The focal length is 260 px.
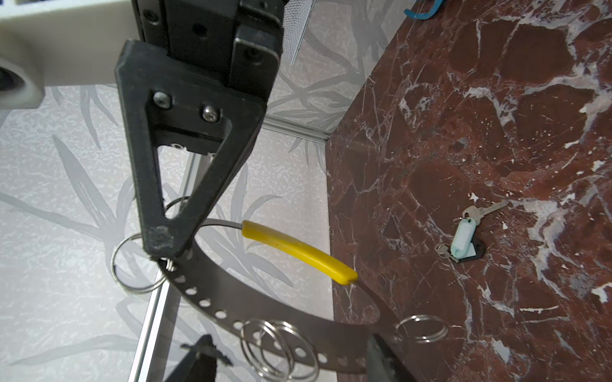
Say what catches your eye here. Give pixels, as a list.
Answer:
- yellow sleeve (298, 251)

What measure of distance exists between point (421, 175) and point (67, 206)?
0.726 meters

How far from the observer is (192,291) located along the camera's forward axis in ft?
0.366

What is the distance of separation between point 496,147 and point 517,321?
0.587 ft

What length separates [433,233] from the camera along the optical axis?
38.5 centimetres

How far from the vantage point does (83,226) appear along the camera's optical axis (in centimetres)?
54.1

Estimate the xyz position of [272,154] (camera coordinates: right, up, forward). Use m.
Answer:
(-0.107, 0.107, 0.828)

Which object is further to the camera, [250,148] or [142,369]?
[142,369]

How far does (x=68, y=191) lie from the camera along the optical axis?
0.561m

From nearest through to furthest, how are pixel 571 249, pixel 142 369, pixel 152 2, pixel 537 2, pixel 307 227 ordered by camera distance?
pixel 152 2 → pixel 571 249 → pixel 537 2 → pixel 142 369 → pixel 307 227

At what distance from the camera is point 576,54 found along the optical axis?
0.268 m

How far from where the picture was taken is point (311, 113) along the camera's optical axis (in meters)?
0.850

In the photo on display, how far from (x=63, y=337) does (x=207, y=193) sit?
0.580 metres

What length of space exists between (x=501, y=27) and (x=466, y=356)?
1.239 ft

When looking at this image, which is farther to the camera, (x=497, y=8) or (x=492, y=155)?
(x=497, y=8)

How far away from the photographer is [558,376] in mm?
232

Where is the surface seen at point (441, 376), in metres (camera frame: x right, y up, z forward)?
(0.168, -0.217, 0.329)

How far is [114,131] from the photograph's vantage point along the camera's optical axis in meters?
0.666
